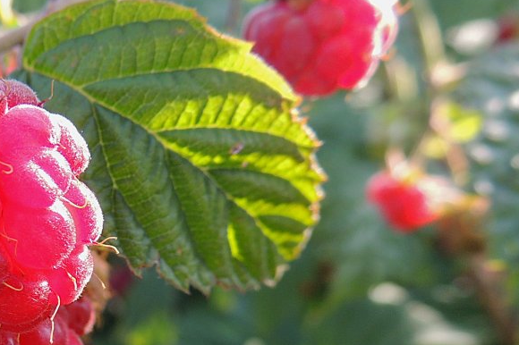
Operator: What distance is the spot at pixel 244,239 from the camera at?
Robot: 11 cm
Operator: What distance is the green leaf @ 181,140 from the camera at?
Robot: 11 cm
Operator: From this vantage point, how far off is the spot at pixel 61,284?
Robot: 9 cm
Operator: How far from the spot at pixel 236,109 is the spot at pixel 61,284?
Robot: 3 cm
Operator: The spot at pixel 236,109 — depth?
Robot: 11 cm
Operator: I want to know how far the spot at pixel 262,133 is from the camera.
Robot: 11 cm
